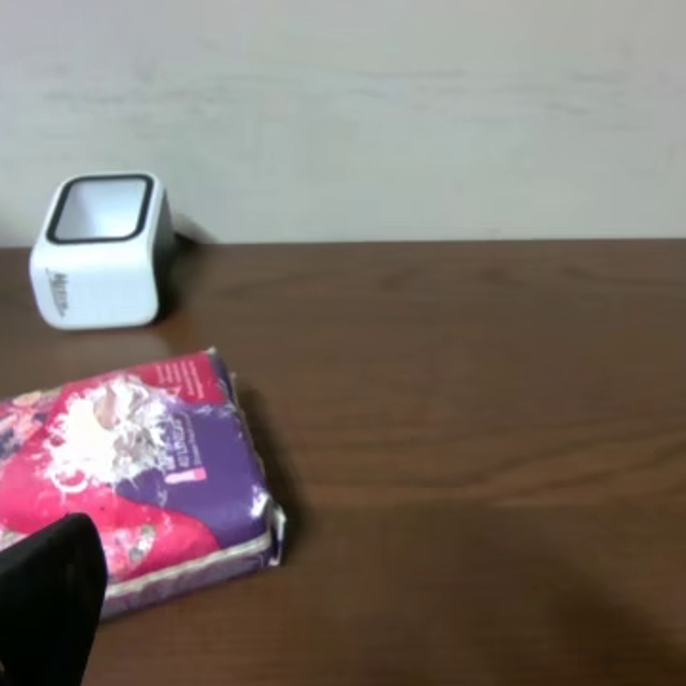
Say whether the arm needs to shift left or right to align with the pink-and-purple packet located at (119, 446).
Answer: left
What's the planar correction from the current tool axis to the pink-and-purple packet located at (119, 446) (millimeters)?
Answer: left by 125, then down by 82
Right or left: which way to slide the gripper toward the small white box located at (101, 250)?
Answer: left
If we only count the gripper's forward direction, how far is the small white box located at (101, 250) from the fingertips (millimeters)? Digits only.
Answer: 361
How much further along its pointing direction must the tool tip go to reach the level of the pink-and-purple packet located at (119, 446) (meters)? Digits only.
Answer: 0.152
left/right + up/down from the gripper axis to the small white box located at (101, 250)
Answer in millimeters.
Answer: left by 222, then down by 55
